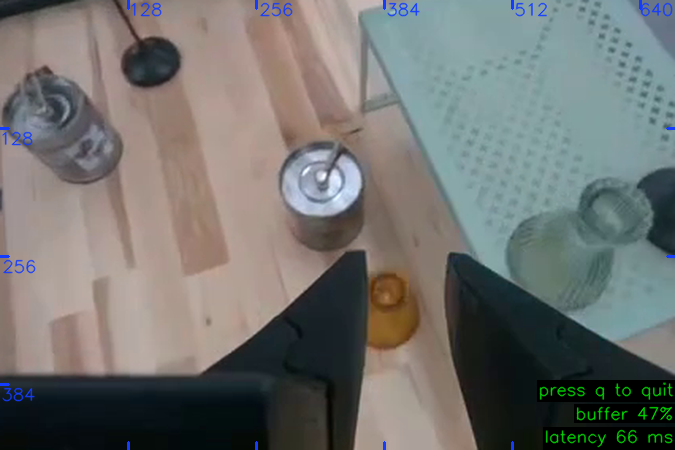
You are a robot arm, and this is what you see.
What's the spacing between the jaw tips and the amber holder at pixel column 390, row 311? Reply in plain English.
Roughly 31.6 cm.
